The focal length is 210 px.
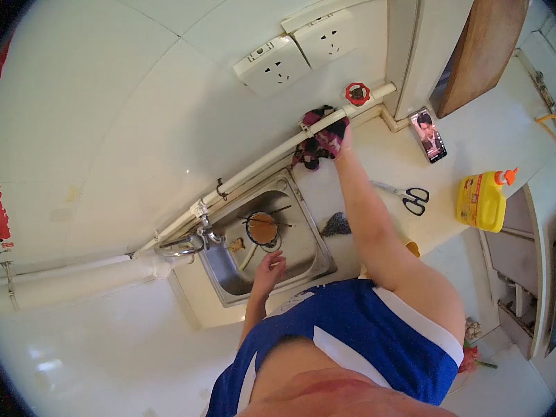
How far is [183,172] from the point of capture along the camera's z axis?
586 mm

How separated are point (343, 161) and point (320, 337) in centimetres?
39.2

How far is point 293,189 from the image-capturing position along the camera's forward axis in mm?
707

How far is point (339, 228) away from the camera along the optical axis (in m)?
0.64

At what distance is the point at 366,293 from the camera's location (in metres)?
0.27

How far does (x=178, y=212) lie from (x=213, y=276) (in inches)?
13.65

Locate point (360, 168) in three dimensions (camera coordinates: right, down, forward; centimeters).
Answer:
(18.7, -9.2, 45.7)

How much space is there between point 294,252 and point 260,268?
351 millimetres

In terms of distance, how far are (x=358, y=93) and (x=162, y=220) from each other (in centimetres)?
74.9

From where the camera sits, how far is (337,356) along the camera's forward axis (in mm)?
175

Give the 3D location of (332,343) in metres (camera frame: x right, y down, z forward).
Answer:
(0.058, 0.149, 0.195)

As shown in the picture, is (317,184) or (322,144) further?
(317,184)

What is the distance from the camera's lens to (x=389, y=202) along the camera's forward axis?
1.936 ft

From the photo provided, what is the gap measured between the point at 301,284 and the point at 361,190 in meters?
0.40

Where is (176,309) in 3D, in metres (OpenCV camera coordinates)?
(-0.508, 0.501, 0.885)

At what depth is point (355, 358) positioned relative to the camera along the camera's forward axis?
0.16 meters

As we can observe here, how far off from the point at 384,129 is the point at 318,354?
63.1cm

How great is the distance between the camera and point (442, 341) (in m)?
0.13

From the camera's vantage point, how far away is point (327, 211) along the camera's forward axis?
0.67m
